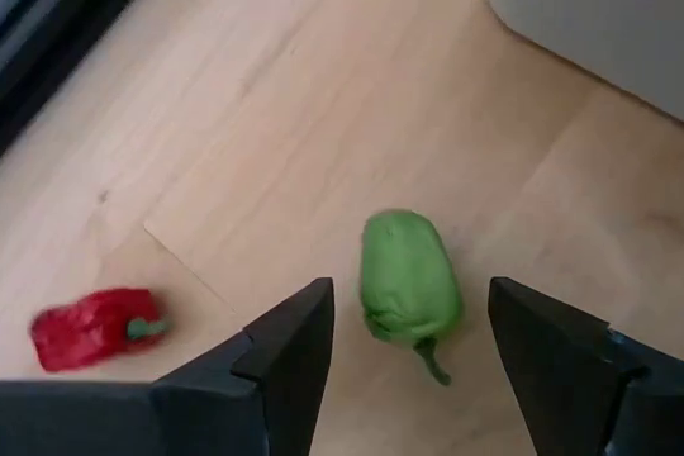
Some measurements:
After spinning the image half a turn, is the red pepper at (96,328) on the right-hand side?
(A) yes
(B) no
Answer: A
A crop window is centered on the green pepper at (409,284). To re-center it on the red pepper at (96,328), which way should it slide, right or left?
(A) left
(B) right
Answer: A
